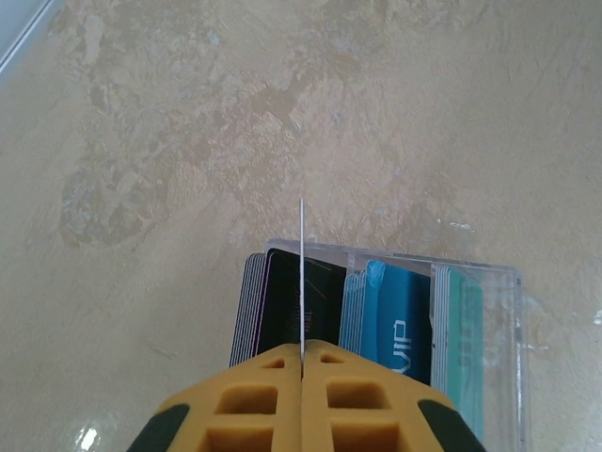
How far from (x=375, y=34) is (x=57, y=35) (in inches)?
10.35

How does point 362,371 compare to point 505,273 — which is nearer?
point 362,371

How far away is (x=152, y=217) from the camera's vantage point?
0.237 m

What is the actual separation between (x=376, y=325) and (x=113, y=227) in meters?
0.186

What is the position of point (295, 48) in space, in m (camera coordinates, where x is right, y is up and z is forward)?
(-0.001, 0.121, 0.253)

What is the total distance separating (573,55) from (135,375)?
316 millimetres

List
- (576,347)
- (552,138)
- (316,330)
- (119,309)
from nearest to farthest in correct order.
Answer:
(316,330), (576,347), (552,138), (119,309)

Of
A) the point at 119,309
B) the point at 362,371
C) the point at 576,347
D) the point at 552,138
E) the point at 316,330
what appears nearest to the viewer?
the point at 362,371

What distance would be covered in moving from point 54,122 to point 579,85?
13.96 inches

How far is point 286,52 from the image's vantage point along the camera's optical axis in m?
0.253

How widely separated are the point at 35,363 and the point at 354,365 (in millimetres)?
235

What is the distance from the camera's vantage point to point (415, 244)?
0.200 meters

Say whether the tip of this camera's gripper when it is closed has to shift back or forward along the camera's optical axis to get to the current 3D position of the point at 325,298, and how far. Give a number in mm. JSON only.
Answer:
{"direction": "forward", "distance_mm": 47}

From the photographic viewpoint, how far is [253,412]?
7.3cm

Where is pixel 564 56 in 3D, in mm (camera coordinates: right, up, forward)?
(158, 98, 213)

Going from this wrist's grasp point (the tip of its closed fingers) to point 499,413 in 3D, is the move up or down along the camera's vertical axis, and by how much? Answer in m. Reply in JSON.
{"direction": "down", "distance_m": 0.055}

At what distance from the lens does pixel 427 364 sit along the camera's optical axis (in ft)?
0.466

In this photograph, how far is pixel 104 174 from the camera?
10.01 inches

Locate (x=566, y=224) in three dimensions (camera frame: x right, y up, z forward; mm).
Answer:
(140, -1, 188)

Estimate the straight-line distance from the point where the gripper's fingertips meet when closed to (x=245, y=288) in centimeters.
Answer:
4.8

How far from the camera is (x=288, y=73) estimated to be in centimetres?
24.8

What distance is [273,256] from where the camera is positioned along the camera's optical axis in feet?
0.448

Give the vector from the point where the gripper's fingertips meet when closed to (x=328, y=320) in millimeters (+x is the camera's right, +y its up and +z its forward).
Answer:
(11, -2, 45)

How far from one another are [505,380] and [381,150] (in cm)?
13.7

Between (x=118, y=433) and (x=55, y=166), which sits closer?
(x=118, y=433)

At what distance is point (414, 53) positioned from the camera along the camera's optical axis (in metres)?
0.233

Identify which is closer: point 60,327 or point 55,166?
point 60,327
